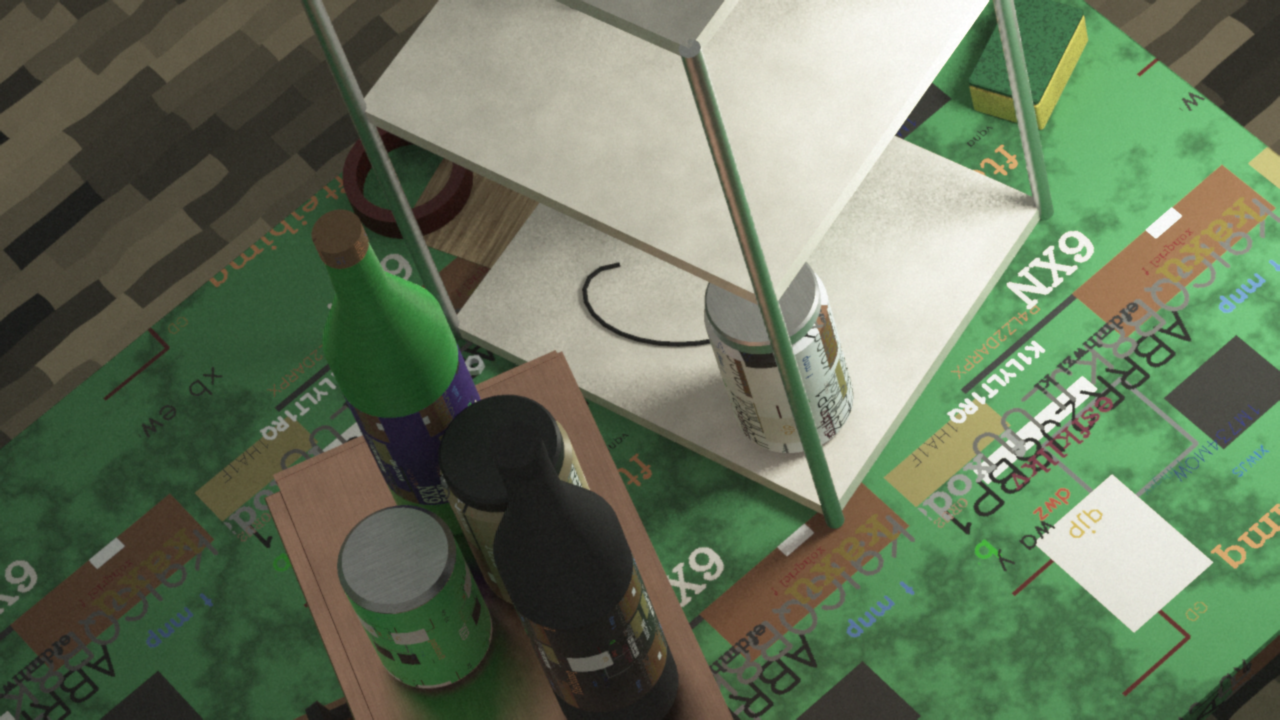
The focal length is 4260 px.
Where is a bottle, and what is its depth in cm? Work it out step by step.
Pixel: (392, 363)
Edge pixels: (344, 397), (455, 343)
Span in the image = √((455 − 344)² + (397 − 343)²) = 123 px
True span ≈ 7.5 cm
Depth = focal length × true span ÷ span in the image = 4260 × 7.5 ÷ 123 = 259.8 cm
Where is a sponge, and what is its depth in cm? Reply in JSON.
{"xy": [1044, 55], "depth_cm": 318.0}
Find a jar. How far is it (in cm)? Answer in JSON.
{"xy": [760, 369], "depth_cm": 296.8}
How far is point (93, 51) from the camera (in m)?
4.29
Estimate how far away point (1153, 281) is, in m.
3.11
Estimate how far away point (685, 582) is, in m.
3.05
